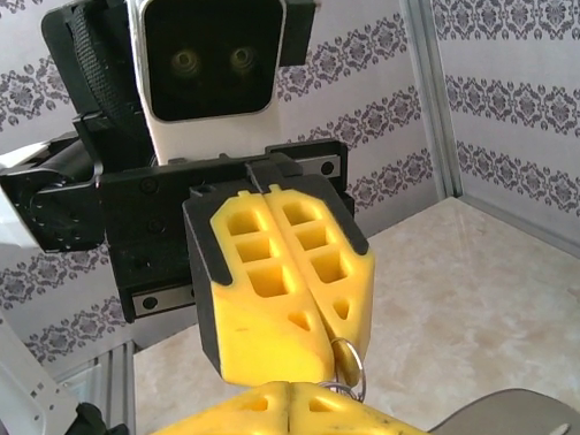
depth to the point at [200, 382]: 27.9 in
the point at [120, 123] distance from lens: 9.1 in
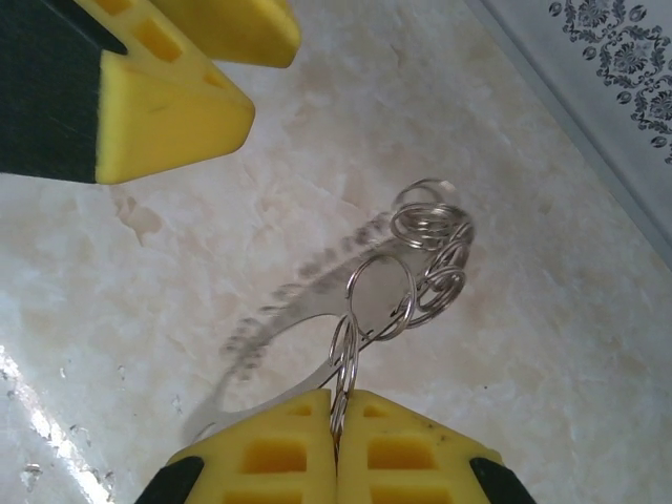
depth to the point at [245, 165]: 15.2 in
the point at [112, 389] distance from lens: 13.1 in
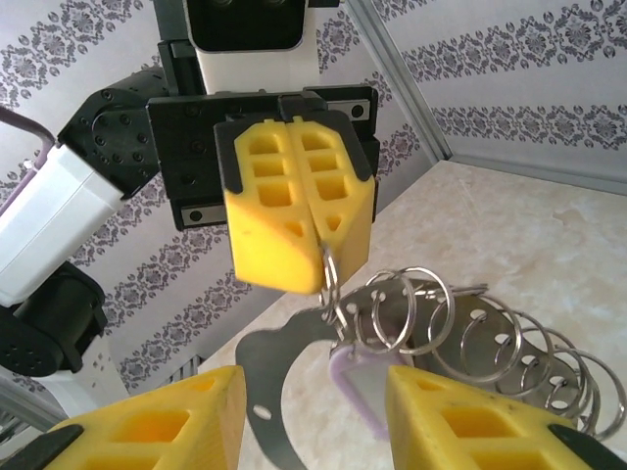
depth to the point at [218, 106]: 6.1 in
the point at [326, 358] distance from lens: 24.0 in
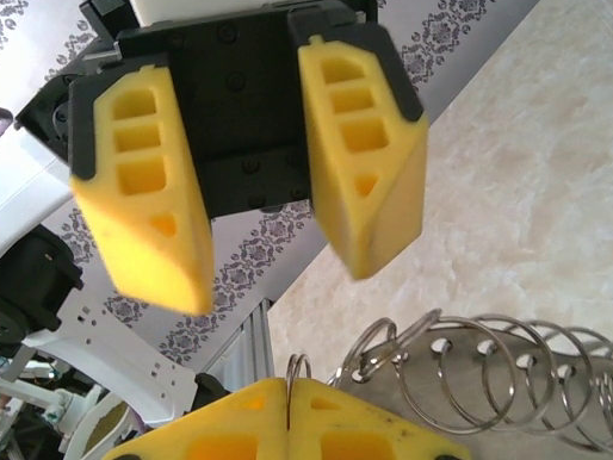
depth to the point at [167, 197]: 4.0 in
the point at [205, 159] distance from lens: 6.4 in
